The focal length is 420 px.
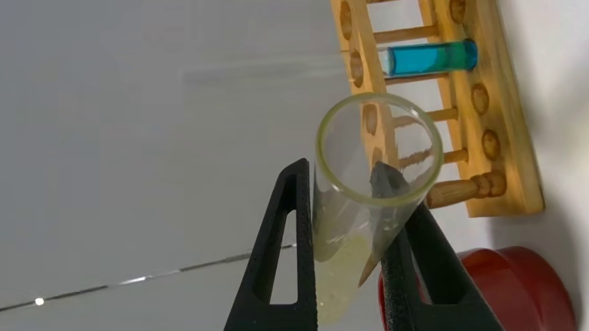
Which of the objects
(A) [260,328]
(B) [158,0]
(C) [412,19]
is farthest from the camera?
(B) [158,0]

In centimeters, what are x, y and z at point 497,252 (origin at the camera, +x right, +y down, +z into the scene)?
(12.6, 5.4, 25.5)

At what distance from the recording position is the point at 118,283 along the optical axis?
42.2 centimetres

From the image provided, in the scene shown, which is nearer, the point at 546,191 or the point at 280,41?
the point at 546,191

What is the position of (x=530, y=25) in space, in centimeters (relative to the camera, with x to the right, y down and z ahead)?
(12.6, -7.5, 22.6)

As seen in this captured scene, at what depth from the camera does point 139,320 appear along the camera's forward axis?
1.375ft

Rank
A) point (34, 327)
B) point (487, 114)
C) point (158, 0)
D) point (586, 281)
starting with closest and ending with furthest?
point (586, 281)
point (487, 114)
point (34, 327)
point (158, 0)

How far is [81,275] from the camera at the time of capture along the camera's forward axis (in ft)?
1.377

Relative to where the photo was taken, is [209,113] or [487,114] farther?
[209,113]

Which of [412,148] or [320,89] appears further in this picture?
[320,89]

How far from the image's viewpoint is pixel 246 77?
45.5 cm

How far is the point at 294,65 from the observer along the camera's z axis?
460 millimetres

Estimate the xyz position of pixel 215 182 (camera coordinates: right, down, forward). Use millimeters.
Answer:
(-81, 18, 440)

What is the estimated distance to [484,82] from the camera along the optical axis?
0.251 meters

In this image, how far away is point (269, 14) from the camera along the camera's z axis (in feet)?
1.526

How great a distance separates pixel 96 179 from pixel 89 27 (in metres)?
0.158

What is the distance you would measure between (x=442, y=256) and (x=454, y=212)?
0.271m

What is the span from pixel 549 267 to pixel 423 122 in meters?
0.207

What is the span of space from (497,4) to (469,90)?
0.051 metres

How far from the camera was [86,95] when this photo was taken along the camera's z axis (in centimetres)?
44.0

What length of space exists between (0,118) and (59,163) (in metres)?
0.072

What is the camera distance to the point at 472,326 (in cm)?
7.4

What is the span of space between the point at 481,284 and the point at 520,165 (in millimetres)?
72
